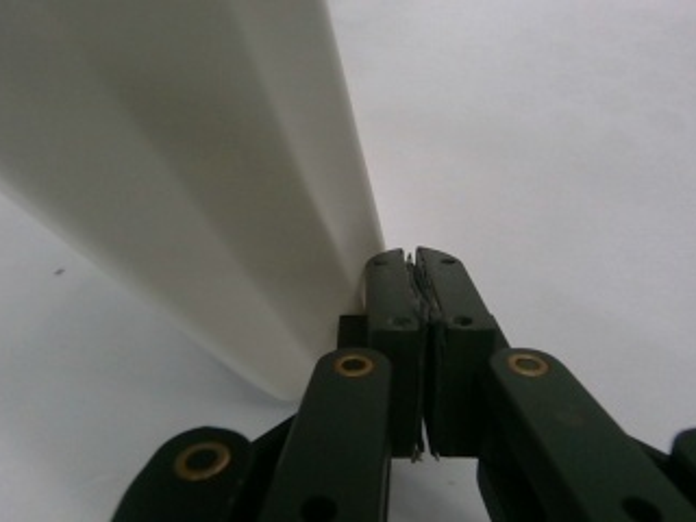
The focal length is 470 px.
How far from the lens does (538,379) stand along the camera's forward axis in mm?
65

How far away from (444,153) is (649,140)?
65 mm

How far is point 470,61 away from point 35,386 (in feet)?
0.605

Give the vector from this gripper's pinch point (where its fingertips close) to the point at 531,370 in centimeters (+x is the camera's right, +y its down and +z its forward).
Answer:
(1.3, 1.0, -4.4)

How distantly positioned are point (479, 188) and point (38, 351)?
0.149 m

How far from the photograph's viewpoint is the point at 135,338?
14.8 centimetres

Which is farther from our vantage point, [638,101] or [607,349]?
[638,101]

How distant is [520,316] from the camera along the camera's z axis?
0.421 ft

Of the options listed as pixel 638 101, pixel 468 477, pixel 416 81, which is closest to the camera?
pixel 468 477

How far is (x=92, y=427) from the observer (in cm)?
13.6

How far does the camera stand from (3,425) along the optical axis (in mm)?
142

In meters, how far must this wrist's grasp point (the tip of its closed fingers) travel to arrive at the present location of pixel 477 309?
0.034

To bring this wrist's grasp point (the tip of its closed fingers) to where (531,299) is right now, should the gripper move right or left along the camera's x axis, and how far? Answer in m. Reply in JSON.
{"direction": "right", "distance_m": 0.038}

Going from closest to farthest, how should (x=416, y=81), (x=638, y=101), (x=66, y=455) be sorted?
(x=66, y=455) → (x=638, y=101) → (x=416, y=81)

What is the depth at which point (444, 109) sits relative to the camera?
169mm

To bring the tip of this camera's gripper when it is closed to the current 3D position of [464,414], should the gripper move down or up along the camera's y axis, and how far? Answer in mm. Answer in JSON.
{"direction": "down", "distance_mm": 19}

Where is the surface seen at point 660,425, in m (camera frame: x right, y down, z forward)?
(0.075, 0.039, 0.109)

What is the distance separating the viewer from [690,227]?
0.131 m

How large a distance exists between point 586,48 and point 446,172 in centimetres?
7.6

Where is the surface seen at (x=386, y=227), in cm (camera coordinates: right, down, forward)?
(1.2, -1.1, 15.0)

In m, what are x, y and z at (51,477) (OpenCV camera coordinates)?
(-0.081, 0.059, 0.131)

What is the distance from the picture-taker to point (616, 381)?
11.5 cm

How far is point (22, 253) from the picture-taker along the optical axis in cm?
17.3

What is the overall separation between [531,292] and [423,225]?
0.127ft

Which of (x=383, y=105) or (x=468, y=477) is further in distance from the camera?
(x=383, y=105)

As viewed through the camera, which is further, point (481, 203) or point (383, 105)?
point (383, 105)

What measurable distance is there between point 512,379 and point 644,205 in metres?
0.103
